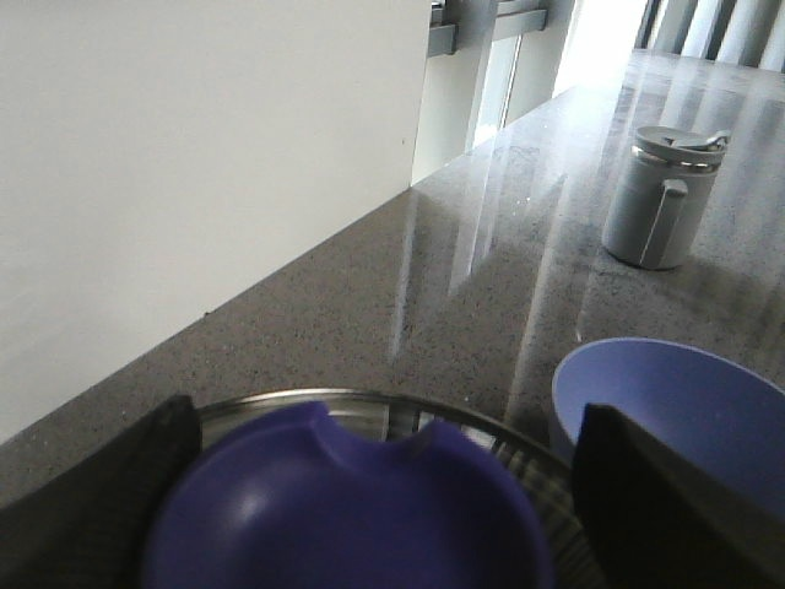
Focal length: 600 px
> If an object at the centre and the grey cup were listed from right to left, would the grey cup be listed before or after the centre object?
Before.
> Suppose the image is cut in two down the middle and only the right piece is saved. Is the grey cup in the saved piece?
Yes.
